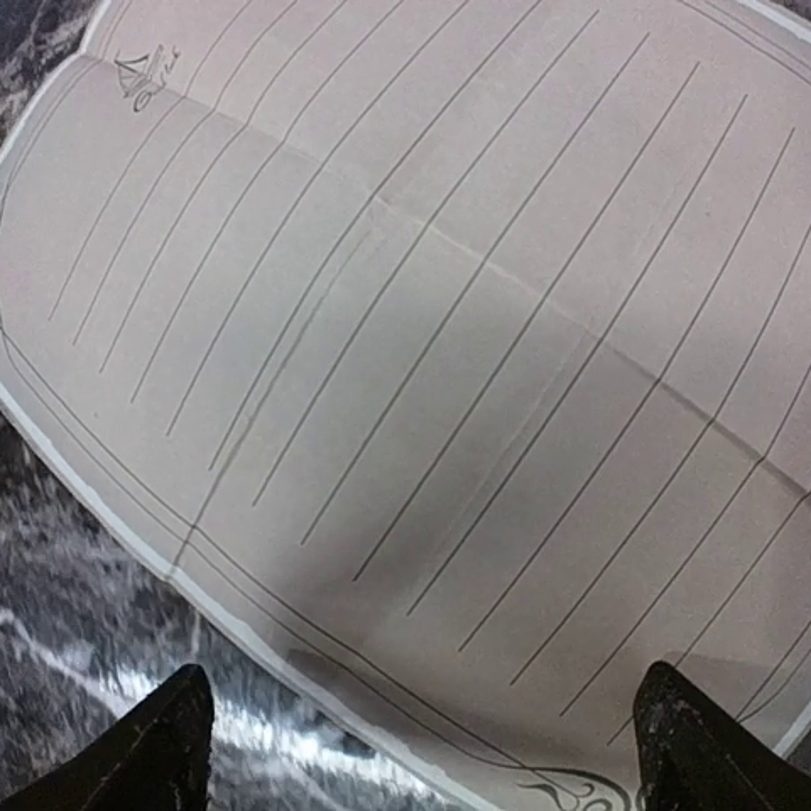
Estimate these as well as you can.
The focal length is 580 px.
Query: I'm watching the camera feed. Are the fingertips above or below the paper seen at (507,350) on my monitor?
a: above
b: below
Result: b
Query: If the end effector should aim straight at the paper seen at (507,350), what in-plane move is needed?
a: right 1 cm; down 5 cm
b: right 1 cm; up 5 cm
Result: b
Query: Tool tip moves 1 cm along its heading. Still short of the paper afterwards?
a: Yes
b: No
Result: a
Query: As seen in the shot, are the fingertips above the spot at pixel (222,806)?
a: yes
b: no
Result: a
